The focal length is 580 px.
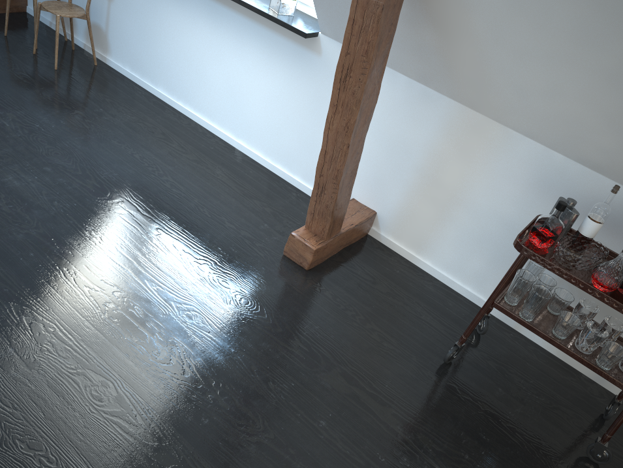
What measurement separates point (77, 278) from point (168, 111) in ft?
6.06

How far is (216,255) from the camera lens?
296cm

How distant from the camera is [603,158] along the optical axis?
2531 millimetres

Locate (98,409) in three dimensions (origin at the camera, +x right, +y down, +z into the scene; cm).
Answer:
(-77, 64, 208)

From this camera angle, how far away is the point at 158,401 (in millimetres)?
2176

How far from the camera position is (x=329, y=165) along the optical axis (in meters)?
2.79

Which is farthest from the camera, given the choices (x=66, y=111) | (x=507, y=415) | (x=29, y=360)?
(x=66, y=111)

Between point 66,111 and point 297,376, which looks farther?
point 66,111

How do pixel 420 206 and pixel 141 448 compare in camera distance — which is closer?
pixel 141 448

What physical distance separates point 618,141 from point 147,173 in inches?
96.0

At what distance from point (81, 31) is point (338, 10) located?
8.32 feet

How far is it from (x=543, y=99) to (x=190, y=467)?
202 cm

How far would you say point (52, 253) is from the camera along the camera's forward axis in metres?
2.66

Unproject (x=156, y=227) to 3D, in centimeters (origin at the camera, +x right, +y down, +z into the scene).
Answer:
(-81, -3, 301)

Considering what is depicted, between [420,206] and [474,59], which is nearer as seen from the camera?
[474,59]

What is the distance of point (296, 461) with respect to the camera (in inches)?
83.9

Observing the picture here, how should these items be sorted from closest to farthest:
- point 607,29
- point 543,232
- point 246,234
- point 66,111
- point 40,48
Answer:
point 607,29 < point 543,232 < point 246,234 < point 66,111 < point 40,48

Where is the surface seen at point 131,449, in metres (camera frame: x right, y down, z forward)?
(-0.63, 0.75, 2.00)

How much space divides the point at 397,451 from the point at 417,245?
1339mm

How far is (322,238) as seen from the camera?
3.06 meters

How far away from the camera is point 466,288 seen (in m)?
3.23

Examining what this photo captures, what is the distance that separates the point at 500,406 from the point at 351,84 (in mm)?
1586

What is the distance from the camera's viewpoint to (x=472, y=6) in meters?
2.30
